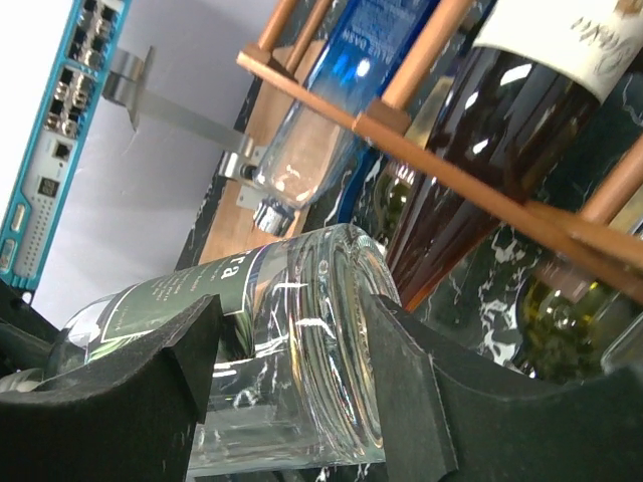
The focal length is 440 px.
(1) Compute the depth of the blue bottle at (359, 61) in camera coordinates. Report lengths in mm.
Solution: Around 338 millimeters
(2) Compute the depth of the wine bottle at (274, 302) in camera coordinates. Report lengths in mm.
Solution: Around 144 millimeters
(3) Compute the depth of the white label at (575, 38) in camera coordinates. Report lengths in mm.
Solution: Around 210 millimeters
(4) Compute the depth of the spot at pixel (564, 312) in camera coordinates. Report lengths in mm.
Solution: Around 246 millimeters
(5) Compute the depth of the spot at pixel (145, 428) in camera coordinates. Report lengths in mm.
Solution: Around 73 millimeters
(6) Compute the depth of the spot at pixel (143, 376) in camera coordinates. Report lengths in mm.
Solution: Around 76 millimeters
